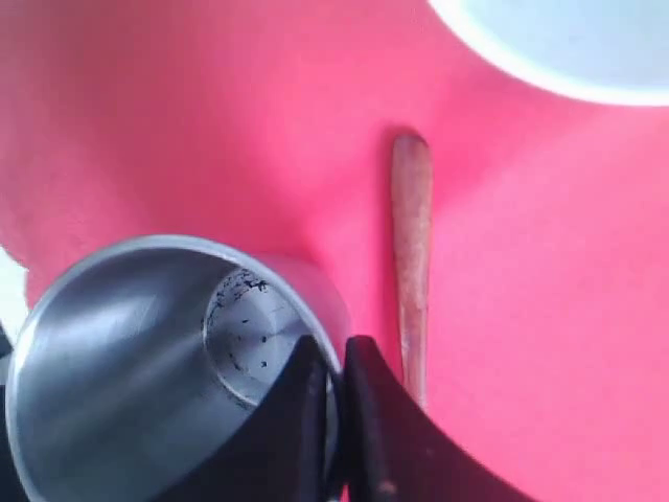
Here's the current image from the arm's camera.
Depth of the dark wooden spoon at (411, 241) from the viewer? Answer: Approximately 17.8 centimetres.
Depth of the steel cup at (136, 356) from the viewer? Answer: Approximately 14.7 centimetres.
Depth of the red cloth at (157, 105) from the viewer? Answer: Approximately 20.3 centimetres.
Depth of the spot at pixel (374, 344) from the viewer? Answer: Approximately 11.0 centimetres.
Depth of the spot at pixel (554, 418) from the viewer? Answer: Approximately 17.5 centimetres.
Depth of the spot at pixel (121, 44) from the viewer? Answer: Approximately 20.5 centimetres.
